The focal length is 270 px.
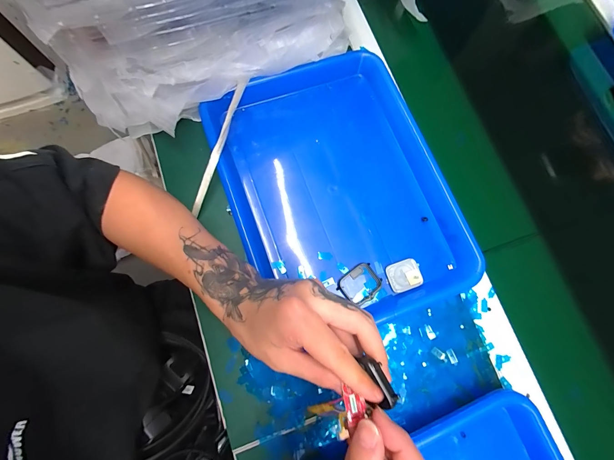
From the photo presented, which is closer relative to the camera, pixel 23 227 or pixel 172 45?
pixel 23 227

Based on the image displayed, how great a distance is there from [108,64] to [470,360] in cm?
49.4

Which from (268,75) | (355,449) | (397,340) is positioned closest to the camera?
(355,449)

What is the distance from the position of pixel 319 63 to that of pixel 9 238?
14.52 inches

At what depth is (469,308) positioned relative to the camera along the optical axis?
321 millimetres

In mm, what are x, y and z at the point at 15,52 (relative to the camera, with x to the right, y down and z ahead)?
(-1011, -617, 937)

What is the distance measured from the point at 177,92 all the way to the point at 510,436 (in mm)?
516

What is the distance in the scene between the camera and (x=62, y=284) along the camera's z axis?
0.262 meters

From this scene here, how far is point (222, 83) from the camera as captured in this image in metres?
0.321

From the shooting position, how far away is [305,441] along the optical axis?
0.923 ft

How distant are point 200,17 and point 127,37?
6.7 centimetres

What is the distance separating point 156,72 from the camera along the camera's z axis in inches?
11.34

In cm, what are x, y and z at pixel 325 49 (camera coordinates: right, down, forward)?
(2.3, -22.9, 34.2)

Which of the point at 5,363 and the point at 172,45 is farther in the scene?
the point at 172,45

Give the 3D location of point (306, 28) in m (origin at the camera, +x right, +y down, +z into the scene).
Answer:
(-0.001, -0.232, 0.312)

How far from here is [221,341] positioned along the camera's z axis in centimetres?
30.2

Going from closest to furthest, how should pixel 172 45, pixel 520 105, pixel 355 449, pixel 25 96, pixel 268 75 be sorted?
pixel 355 449 → pixel 172 45 → pixel 268 75 → pixel 520 105 → pixel 25 96

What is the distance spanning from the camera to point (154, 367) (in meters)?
0.321

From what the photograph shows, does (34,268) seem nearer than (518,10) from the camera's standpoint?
Yes

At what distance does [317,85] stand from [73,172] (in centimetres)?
30.0

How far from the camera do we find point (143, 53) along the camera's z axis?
0.259 meters

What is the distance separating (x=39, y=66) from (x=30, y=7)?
1236mm

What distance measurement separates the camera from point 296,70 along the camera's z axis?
1.145 ft
